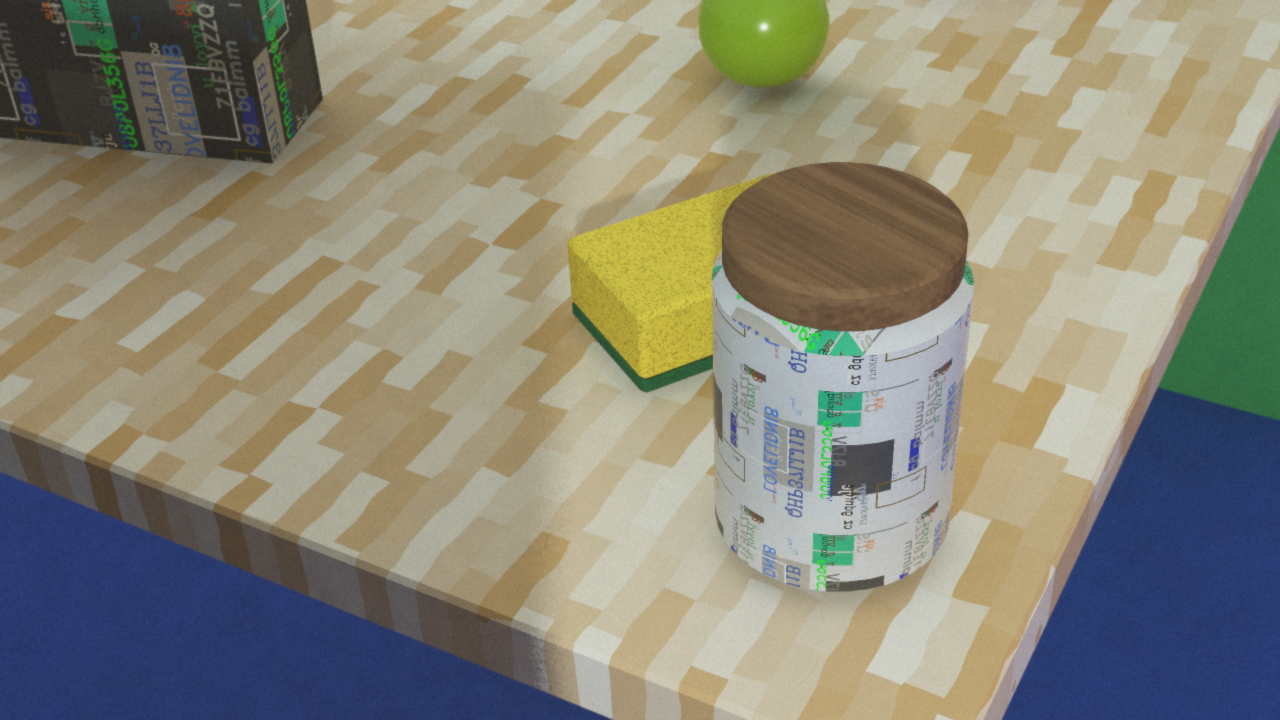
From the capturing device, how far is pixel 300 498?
59.2cm

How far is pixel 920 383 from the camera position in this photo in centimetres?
49.2

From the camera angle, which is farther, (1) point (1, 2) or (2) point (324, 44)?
(2) point (324, 44)

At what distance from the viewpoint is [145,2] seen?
73.8 cm

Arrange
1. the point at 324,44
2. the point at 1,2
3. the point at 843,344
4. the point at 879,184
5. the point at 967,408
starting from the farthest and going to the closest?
the point at 324,44
the point at 1,2
the point at 967,408
the point at 879,184
the point at 843,344

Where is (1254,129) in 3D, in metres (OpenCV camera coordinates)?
(0.284, -0.107, 0.769)

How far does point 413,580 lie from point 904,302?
195 millimetres

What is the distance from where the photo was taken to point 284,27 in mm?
772

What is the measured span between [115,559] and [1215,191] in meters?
1.349

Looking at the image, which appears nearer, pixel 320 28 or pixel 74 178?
pixel 74 178

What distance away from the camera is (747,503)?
1.748 feet

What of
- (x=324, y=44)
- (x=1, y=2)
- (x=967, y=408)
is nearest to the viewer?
(x=967, y=408)

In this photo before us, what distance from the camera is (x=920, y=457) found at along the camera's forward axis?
1.680ft

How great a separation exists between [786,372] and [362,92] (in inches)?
16.14

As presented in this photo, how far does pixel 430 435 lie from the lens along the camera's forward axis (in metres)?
0.617

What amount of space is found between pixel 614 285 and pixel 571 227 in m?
0.106

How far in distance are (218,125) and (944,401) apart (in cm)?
40.9

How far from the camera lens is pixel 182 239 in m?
0.729

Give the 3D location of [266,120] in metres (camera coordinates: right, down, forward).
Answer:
(-0.172, -0.110, 0.765)

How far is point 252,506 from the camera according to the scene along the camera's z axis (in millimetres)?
590

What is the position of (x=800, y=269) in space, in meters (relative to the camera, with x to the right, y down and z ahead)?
(0.046, -0.026, 0.480)

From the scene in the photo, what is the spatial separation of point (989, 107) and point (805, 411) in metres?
0.350

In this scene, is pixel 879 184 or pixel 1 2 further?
pixel 1 2
